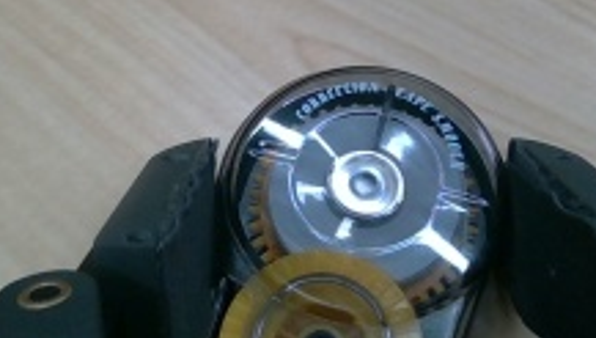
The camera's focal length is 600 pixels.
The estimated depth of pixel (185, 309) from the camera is 7 cm.
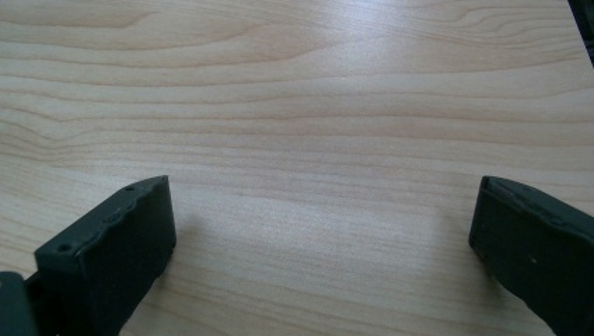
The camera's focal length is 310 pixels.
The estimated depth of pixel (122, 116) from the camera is 12 cm.
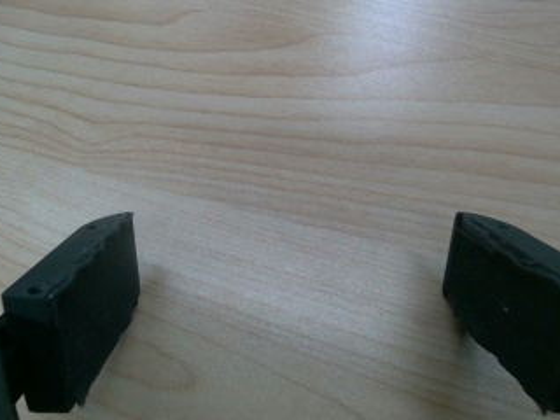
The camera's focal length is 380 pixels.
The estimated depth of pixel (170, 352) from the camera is 9 cm.
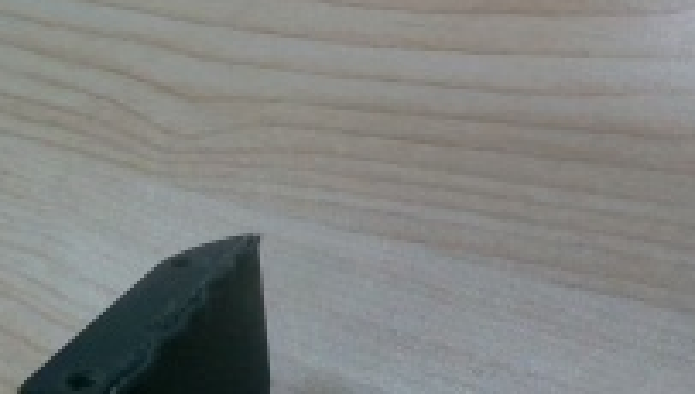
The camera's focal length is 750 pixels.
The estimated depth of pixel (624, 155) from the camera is 12 cm.
